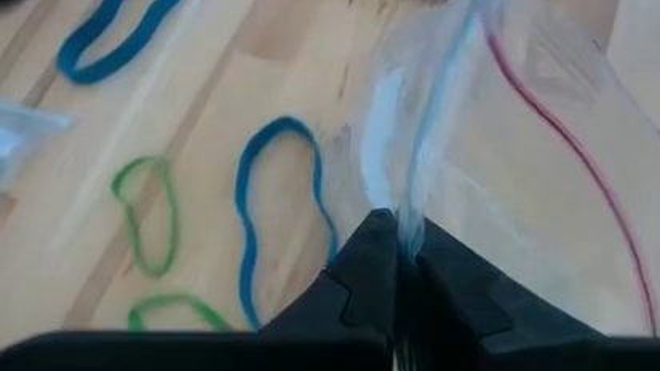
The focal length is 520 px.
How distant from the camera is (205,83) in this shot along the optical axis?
33.2cm

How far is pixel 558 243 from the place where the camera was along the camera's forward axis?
253 millimetres

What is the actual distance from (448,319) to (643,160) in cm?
24.3

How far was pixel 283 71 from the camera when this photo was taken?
325 mm

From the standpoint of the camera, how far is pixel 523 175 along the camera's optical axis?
0.882ft

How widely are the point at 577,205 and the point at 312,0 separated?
209 mm

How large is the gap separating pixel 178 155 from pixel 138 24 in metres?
0.104

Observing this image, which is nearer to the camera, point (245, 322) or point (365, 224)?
point (365, 224)

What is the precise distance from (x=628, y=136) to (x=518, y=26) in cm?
9.0

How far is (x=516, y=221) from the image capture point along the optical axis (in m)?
0.261

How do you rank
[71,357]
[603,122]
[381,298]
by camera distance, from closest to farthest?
[71,357]
[381,298]
[603,122]

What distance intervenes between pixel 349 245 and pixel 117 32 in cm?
33.4

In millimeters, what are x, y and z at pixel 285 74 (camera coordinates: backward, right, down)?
(-324, -28, -70)

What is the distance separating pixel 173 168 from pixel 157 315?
0.281 feet

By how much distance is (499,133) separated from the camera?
0.920ft

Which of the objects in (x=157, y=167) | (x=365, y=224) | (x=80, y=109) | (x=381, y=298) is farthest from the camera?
(x=80, y=109)

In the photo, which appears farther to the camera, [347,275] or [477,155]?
[477,155]

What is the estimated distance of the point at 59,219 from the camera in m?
0.315

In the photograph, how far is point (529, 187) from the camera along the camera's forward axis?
266 millimetres

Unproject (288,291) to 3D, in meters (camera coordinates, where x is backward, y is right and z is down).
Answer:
(-0.275, -0.022, 0.055)

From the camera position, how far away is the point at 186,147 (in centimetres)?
31.7

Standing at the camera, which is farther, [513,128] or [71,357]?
[513,128]

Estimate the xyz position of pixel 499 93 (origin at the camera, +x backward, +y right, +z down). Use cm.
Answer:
(-29.0, 9.6, -5.2)
